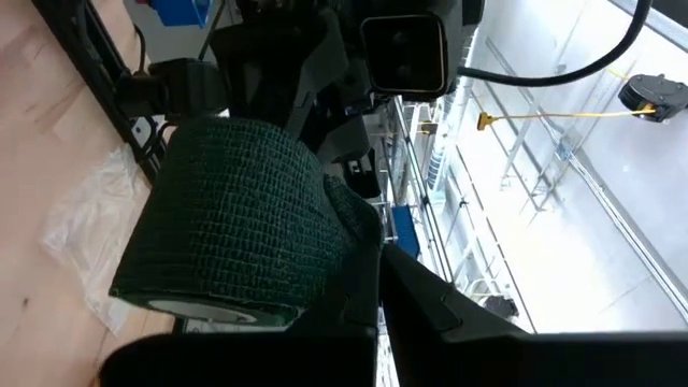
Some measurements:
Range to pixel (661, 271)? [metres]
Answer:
The camera is separated from pixel (661, 271) by 2.09 m.
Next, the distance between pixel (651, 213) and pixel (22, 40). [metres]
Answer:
Straight-line distance, pixel (651, 213) to pixel (22, 40): 2.93 m.
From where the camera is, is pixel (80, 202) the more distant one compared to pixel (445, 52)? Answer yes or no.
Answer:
Yes.
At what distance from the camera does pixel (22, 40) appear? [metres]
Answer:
The distance from the camera to pixel (22, 40) comes out to 0.36 m.
